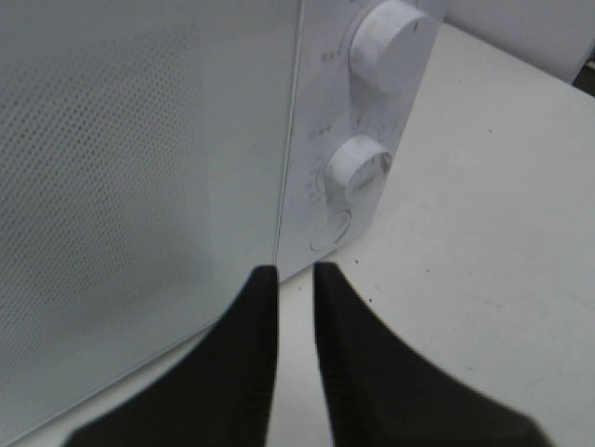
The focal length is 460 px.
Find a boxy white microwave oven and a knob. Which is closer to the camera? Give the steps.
Boxy white microwave oven: pixel (191, 143), depth: about 18.4 cm
Knob: pixel (358, 168), depth: about 25.5 cm
Compare the depths: 18.4 < 25.5
Closer to the camera: boxy white microwave oven
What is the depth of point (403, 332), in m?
0.08
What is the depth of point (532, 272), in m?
0.35
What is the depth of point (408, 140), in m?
0.46
